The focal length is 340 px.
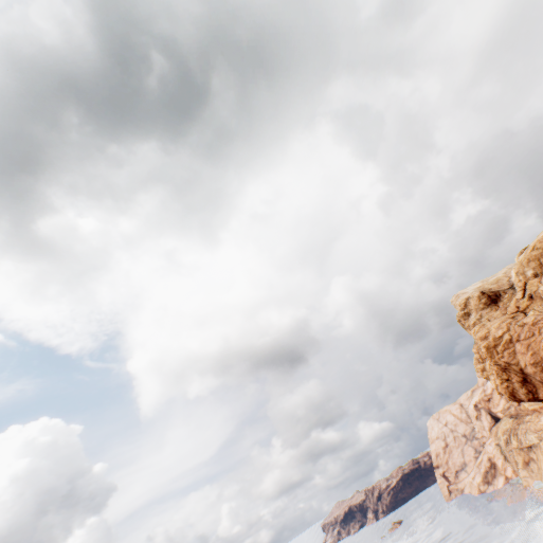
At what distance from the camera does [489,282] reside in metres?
65.9

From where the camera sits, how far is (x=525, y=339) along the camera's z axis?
47495 mm

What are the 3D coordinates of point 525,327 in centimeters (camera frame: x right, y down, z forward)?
(3895, 859, 4786)

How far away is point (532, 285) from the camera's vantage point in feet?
175

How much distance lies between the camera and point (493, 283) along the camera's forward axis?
64720 mm

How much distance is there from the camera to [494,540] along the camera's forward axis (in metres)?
72.1

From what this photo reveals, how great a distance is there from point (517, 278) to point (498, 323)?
365 inches

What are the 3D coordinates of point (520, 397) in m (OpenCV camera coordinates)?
(40.44, 20.24, 50.54)

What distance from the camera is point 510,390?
5127 cm

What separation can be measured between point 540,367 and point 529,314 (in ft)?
26.8

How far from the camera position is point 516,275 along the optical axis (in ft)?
186

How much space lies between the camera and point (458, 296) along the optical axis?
70.4 meters

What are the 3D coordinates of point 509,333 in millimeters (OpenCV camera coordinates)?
(38004, 9917, 49908)

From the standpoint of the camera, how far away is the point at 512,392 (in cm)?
5112
